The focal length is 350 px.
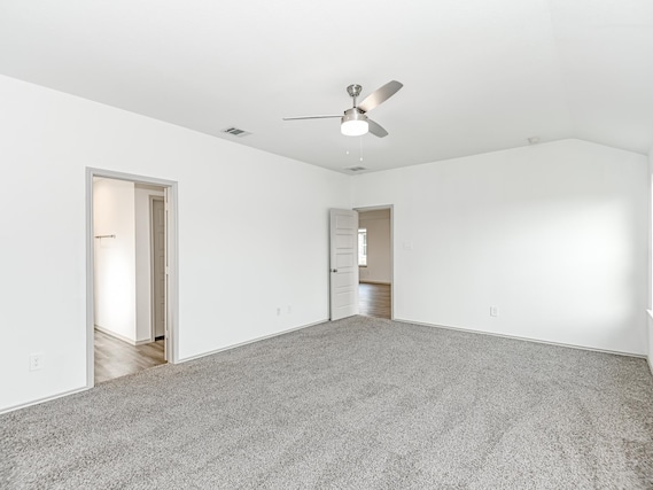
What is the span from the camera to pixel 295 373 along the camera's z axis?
366 cm

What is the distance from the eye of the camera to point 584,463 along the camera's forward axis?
84.9 inches

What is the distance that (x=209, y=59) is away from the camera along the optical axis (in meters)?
2.53

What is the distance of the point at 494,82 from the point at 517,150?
8.04ft

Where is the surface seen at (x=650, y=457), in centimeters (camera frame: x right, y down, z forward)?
(200, 131, 222)

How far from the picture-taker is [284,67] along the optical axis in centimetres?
264

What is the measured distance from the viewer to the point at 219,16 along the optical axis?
2.04 meters

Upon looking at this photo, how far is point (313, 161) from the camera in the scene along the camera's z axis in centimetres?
560

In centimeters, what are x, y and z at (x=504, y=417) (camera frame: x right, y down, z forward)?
(136, 132, 272)

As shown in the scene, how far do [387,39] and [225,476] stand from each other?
284cm

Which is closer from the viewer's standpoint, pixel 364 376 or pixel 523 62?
pixel 523 62

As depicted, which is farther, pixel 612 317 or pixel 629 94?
pixel 612 317

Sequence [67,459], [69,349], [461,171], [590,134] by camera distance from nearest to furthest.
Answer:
[67,459]
[69,349]
[590,134]
[461,171]

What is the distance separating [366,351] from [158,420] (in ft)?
8.19

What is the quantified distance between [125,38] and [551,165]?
488 cm

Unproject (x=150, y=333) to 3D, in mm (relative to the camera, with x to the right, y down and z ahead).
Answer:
(-2490, 1251, 4971)

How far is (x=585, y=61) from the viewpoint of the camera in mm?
2370

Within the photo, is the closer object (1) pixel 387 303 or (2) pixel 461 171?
(2) pixel 461 171

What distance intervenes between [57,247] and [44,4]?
6.35ft

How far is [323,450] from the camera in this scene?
228cm

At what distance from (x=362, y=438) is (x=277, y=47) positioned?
271 cm

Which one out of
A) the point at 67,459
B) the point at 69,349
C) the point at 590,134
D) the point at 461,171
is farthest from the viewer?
the point at 461,171

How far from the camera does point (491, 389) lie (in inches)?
127
